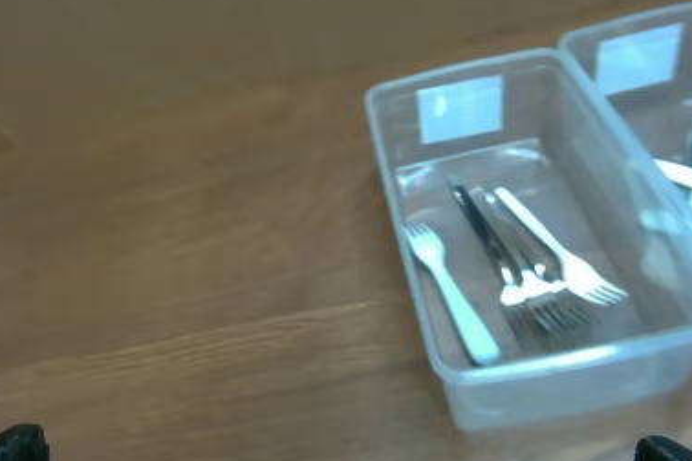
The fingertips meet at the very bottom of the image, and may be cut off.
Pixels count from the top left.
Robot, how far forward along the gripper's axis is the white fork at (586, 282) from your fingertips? 35 cm
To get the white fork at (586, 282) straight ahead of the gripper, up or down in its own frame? Down
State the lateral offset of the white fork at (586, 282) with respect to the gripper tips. Right by 20 cm
